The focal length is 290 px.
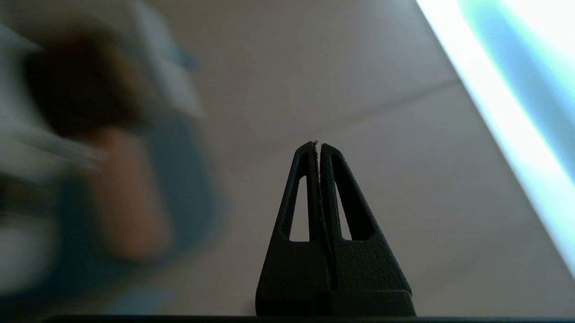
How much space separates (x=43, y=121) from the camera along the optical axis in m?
0.468

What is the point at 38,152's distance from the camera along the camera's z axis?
45.5cm

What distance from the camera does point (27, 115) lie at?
0.448m

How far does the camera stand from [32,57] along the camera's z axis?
19.18 inches

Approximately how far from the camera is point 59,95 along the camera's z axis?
1.572ft

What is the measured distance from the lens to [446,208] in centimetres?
126.6

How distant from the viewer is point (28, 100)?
18.15 inches

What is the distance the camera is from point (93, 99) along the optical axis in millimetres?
483
